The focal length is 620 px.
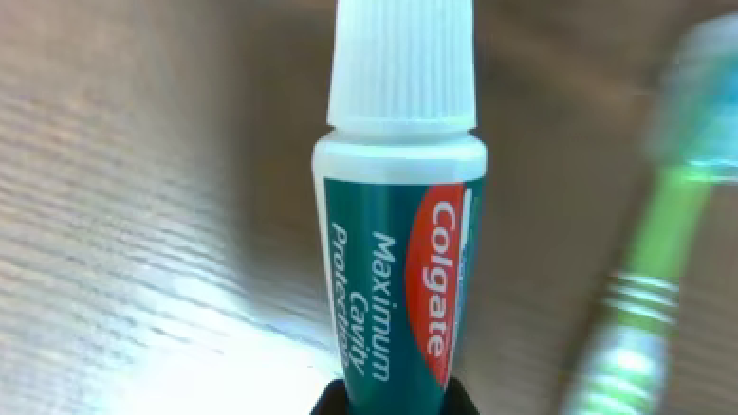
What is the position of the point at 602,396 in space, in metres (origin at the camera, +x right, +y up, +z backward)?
(0.059, -0.048, -0.154)

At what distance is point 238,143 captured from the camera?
0.470 ft

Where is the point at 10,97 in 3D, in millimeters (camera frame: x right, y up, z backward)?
(-81, 25, -139)

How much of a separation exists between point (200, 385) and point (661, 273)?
11.7 centimetres

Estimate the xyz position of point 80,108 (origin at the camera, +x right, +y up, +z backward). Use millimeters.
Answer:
(-66, 22, -140)

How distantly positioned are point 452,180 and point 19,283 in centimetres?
12.2

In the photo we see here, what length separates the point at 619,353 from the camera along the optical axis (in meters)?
0.15

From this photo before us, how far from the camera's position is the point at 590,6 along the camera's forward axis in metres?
0.14

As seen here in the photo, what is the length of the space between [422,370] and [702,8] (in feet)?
0.41

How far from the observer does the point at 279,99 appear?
0.14 m

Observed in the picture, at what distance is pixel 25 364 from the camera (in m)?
0.15

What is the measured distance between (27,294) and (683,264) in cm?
16.0

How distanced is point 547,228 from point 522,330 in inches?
1.04

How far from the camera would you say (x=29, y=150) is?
141mm

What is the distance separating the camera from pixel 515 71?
14.5 cm

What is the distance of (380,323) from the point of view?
0.226 ft

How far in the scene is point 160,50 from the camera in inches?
5.50

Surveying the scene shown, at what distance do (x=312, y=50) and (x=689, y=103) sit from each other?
9.1cm
